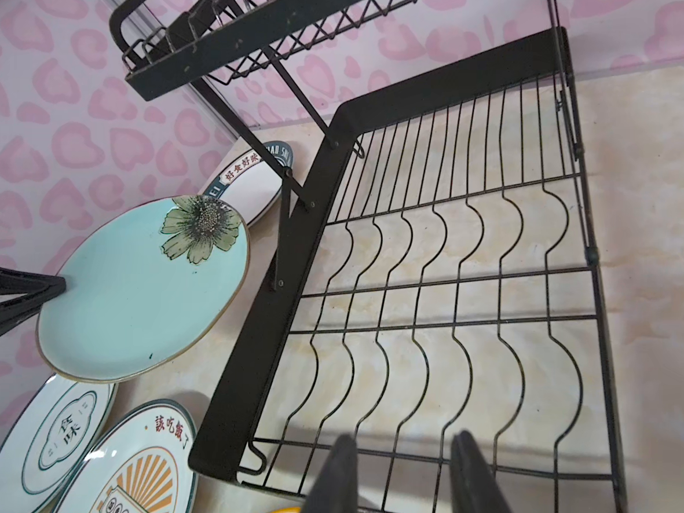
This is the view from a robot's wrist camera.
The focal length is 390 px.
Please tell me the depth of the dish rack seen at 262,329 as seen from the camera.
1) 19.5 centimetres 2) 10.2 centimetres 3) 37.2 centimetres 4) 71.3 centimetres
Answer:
3
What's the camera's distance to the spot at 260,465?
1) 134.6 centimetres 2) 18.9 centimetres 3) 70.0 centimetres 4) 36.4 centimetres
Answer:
4
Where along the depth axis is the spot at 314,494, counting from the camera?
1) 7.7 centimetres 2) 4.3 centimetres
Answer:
1
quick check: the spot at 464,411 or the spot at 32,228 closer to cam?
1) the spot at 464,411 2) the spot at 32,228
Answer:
1
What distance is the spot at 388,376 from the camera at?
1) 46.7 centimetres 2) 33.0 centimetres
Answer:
2
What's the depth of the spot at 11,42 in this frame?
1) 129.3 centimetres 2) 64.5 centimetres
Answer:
2
